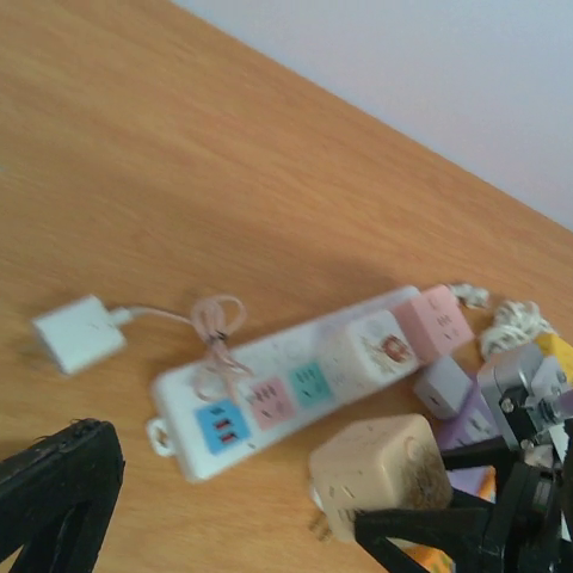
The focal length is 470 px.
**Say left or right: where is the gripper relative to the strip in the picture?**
right

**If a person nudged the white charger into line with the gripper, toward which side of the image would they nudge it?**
right

